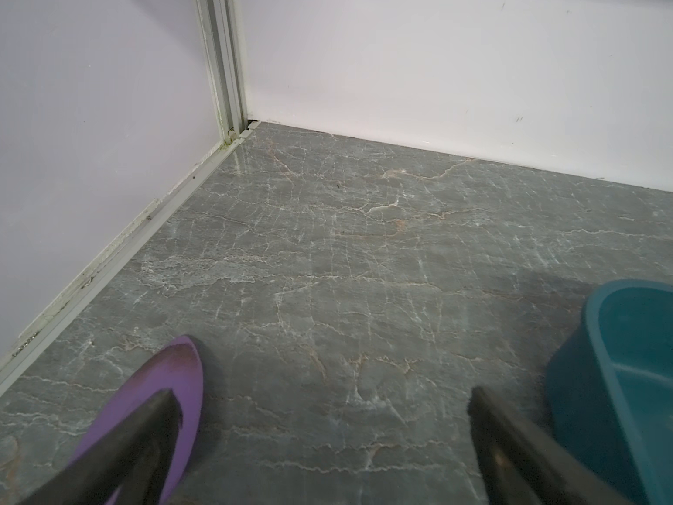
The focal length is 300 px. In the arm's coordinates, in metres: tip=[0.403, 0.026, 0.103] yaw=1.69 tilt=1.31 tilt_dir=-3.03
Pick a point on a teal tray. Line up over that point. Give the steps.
Teal tray: at (642, 366)
Going straight down, the gripper lands at: (310, 481)
Offset right in the image ≈ 0.211 m
Offset up in the image ≈ 0.052 m
Image right, in the arm's axes = (cos(yaw), sin(yaw)) = (cos(1.69), sin(1.69)) = (-0.119, 0.993)
Image up, in the arm's axes = (-sin(yaw), cos(yaw)) = (-0.993, -0.119)
Move = offset right · image right + offset up · image up = 0.211 · (-0.119, 0.993) + 0.052 · (-0.993, -0.119) = (-0.077, 0.203) m
Target = tip + move = (0.403, 0.026) + (-0.077, 0.203) = (0.326, 0.229) m
Length of the move = √((-0.077)² + 0.203²) = 0.217 m
Lined up to begin with (within 0.02 m)? 0.217 ≥ 0.02, so no
